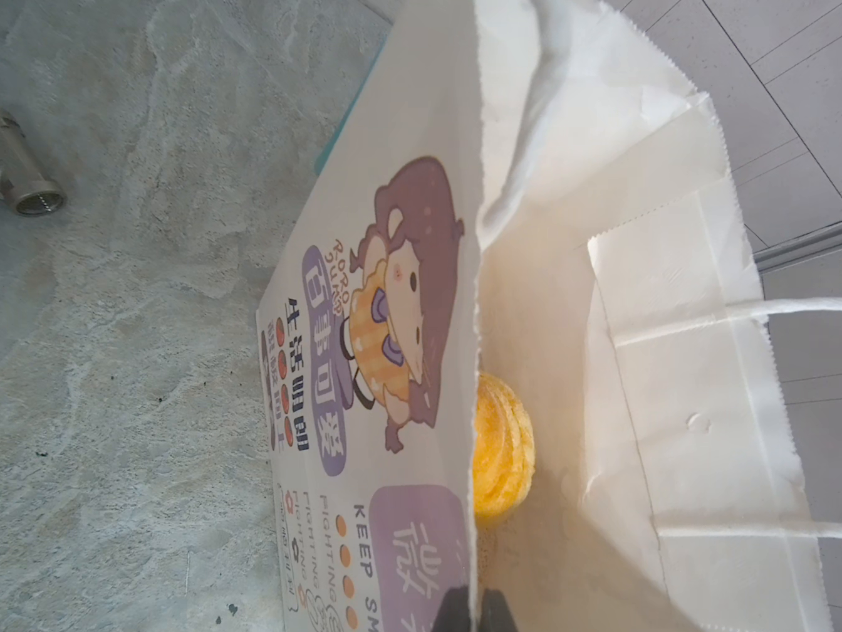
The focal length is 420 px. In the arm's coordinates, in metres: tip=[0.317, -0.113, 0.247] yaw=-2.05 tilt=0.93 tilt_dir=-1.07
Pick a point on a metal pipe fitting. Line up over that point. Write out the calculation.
Metal pipe fitting: at (4, 162)
Going straight down, the gripper lands at: (411, 582)
Gap right in the image: about -0.145 m
Gap up in the image: about 0.182 m
Image right, in the arm's axes = (cos(yaw), sin(yaw)) = (cos(-2.05), sin(-2.05)) = (-0.461, -0.887)
Image up, in the arm's axes = (-sin(yaw), cos(yaw)) = (0.887, -0.461)
Move = gap right * image right + gap up * image up = -0.145 * (-0.461, -0.887) + 0.182 * (0.887, -0.461) = (0.228, 0.045) m
Goal = tip + move = (0.317, -0.113) + (0.228, 0.045) = (0.545, -0.068) m
Distance to move = sqrt(0.228^2 + 0.045^2) = 0.232 m
Lined up before moving (within 0.02 m)? 0.232 >= 0.02, so no
